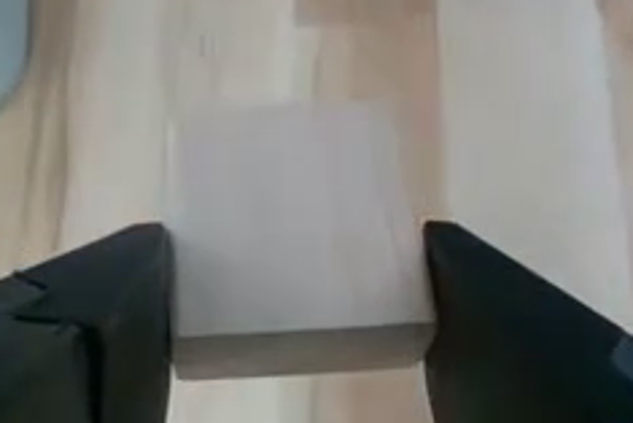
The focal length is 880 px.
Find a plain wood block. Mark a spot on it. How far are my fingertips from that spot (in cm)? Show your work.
Where the fingertips would meet: pixel (286, 273), depth ≈ 11.0 cm
Plain wood block: pixel (297, 241), depth ≈ 9.9 cm
Forward = object depth - fingertip depth = 9.9 - 11.0 = -1.1 cm
Right of the fingertips ≈ 0.0 cm
Down from the fingertips ≈ -0.5 cm
Total distance = sqrt(forward^2 + right^2 + down^2) = sqrt((-1.1)^2 + 0.0^2 + (-0.5)^2) = 1.2 cm
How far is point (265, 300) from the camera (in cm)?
9.4
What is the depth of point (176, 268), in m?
0.098
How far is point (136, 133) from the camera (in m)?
0.257
